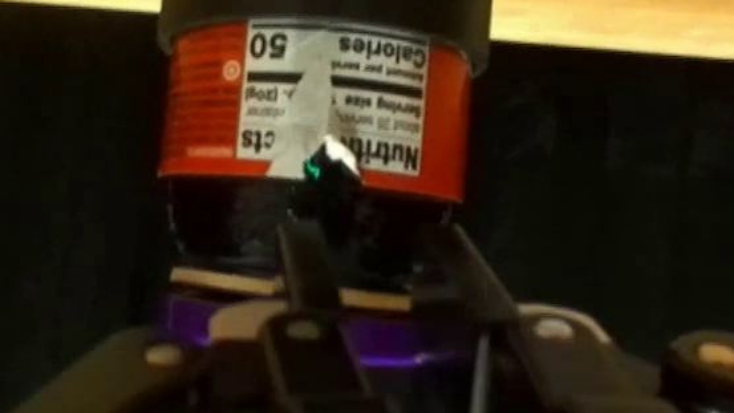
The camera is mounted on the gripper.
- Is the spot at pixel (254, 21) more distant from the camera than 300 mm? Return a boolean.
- false
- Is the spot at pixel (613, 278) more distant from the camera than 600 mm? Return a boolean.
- true
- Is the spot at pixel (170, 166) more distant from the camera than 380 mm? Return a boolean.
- false
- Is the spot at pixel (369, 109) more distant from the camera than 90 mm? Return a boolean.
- true
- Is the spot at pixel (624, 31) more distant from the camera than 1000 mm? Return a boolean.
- false
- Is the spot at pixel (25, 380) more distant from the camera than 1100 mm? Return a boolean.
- false
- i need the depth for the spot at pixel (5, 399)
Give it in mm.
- 717 mm
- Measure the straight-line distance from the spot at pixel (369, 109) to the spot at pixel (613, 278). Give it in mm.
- 590 mm
